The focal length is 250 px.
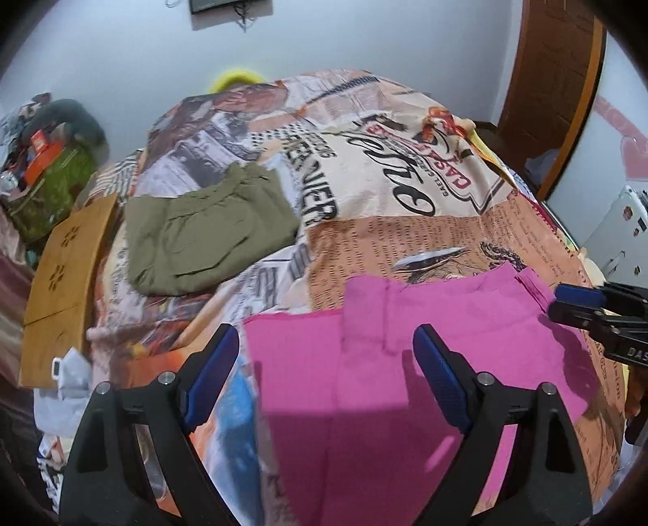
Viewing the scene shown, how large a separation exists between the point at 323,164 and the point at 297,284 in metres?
0.177

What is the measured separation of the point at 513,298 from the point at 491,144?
6.842 feet

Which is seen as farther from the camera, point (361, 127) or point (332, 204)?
point (361, 127)

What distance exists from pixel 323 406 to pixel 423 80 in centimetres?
190.9

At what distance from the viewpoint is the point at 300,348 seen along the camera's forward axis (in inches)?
6.52

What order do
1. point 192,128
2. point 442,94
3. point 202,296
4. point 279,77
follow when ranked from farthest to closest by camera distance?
point 442,94 > point 279,77 > point 192,128 > point 202,296

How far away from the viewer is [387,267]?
0.892 feet

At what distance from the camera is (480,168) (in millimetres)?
331

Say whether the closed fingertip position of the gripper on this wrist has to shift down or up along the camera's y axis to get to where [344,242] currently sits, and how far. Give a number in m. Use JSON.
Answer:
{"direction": "up", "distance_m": 0.056}

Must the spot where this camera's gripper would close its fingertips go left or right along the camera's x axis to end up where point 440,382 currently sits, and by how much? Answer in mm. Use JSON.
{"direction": "right", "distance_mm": 43}

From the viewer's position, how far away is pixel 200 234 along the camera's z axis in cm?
32.3

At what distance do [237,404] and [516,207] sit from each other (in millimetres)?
454

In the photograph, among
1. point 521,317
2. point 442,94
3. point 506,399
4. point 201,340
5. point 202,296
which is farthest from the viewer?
point 442,94

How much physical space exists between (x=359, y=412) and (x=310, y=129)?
53.9 centimetres

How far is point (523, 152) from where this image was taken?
1.427 meters

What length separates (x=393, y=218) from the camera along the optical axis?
0.291 m

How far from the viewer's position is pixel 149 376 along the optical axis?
0.208m

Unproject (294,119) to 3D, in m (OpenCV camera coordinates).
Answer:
(-0.072, -0.333, 0.515)

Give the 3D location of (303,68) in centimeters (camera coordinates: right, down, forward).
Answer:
(-12.3, -107.3, 108.6)

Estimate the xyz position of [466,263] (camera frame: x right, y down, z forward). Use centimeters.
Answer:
(18.2, 0.3, 28.4)

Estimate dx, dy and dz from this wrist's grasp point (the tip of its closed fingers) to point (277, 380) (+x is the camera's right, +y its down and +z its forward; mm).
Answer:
(-31, 45, 19)

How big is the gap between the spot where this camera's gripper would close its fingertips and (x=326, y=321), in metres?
0.050

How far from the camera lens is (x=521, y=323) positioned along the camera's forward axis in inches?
6.05

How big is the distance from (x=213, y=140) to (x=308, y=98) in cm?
25.4

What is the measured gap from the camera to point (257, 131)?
1.642ft

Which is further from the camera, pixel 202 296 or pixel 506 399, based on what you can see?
pixel 202 296
